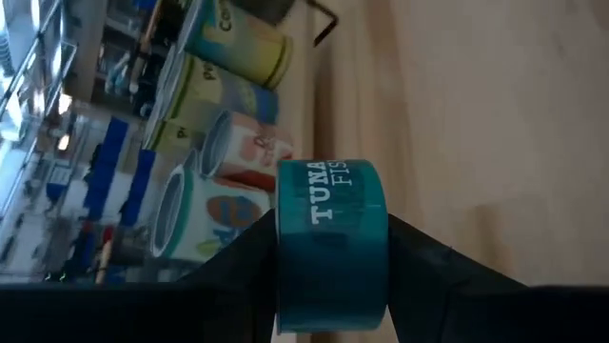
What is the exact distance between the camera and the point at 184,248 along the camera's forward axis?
0.661 feet

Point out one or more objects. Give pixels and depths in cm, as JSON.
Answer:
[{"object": "shelf cans", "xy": [224, 143], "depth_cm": 24.7}, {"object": "teal can", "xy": [332, 242], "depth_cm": 8.4}]

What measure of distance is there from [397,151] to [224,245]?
14.4 centimetres

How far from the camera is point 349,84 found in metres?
0.304

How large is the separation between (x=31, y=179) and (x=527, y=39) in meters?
4.613

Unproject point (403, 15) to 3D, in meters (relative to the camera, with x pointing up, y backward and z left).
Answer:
(0.137, -0.265, -0.084)

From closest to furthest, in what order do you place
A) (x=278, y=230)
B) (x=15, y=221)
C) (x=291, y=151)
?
(x=278, y=230), (x=291, y=151), (x=15, y=221)

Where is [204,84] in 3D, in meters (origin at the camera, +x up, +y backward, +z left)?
(0.080, -0.272, 0.091)

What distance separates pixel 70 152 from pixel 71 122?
1.183 feet

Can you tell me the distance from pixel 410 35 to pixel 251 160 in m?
0.166

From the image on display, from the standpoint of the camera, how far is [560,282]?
0.136 metres

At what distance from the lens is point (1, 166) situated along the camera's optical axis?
3.310 metres

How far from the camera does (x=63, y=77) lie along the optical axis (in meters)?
3.459

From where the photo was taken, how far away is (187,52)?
0.284m

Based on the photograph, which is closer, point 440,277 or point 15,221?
point 440,277

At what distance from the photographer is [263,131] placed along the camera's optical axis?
10.28 inches

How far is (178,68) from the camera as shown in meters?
0.274

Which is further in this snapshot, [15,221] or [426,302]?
[15,221]
